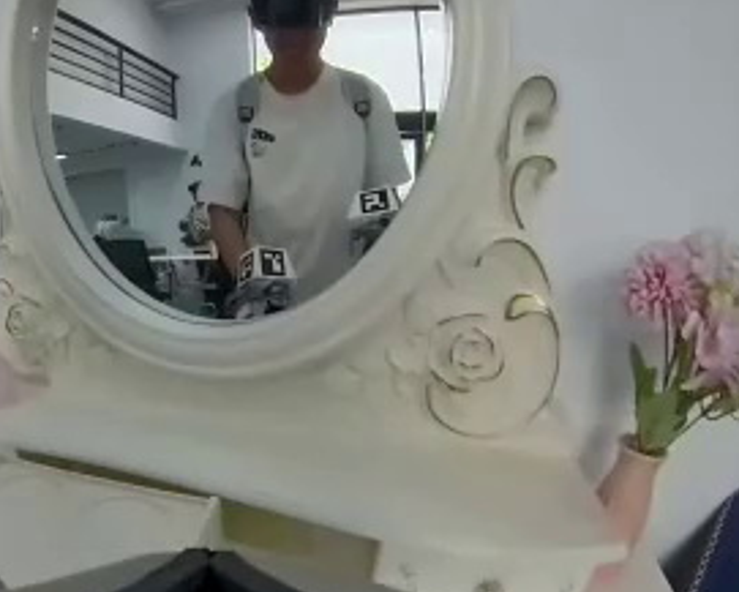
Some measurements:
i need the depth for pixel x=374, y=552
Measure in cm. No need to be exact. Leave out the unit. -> 31
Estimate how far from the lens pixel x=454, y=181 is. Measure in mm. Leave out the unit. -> 345
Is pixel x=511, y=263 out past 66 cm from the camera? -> No
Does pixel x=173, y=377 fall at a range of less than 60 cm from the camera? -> Yes
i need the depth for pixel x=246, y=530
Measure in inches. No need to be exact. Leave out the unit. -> 12
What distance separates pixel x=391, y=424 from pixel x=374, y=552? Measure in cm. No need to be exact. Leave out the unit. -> 12
